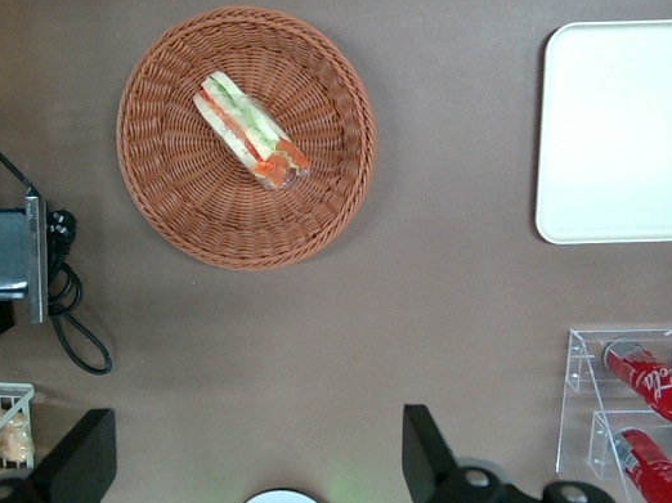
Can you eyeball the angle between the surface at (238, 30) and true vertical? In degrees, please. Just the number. 41
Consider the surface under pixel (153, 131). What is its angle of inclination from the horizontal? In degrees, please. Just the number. 43
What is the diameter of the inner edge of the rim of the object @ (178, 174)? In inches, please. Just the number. 10.7
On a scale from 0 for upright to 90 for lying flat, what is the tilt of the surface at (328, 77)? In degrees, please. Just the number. 32
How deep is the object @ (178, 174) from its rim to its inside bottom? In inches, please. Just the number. 1.6
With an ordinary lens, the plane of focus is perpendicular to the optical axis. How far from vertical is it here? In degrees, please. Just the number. 75
